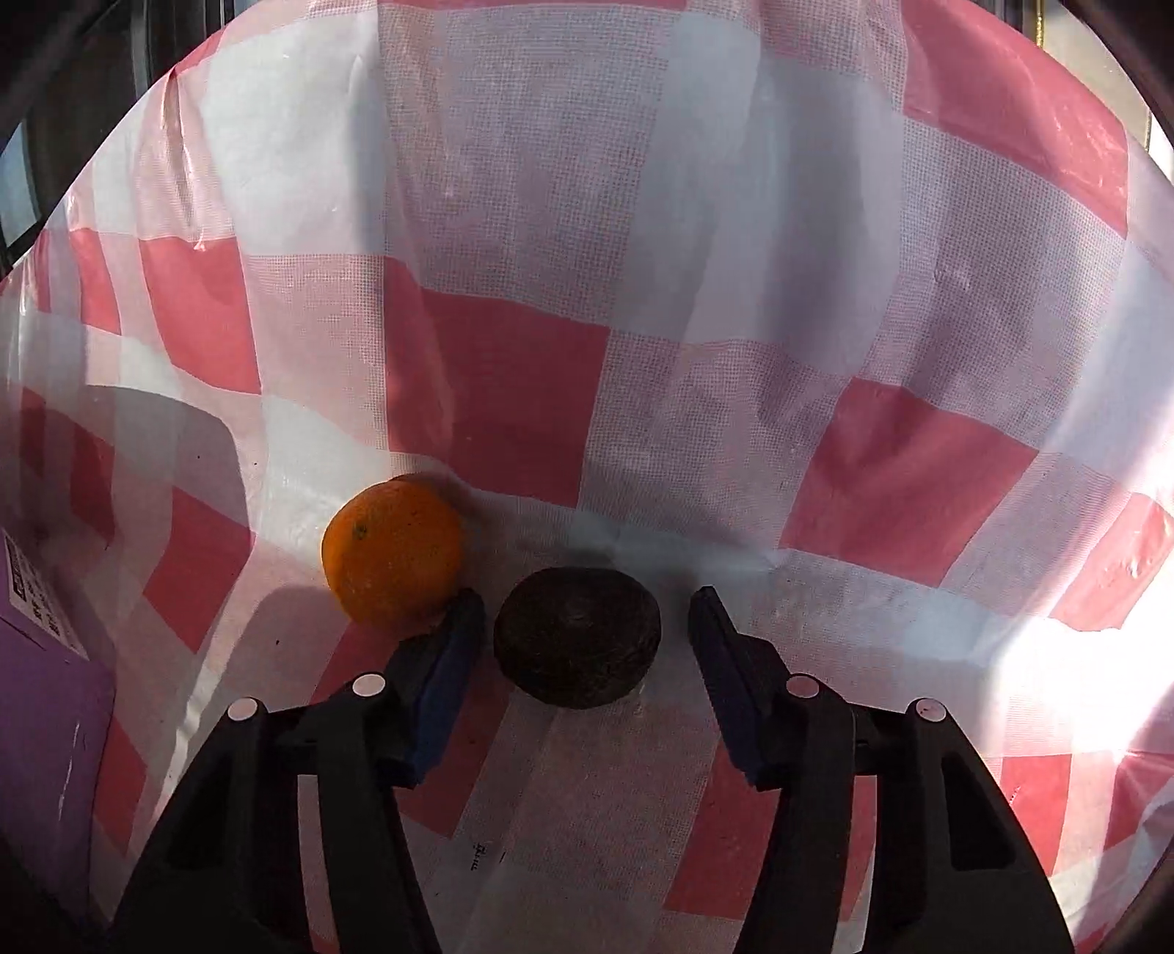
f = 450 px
> The orange located at (395, 551) is where the dark round fruit located at (578, 636) has to end up. Which way does it move, left or right?
left
> Is the width of the dark round fruit located at (578, 636) over 50 millimeters? Reply YES or NO.
NO
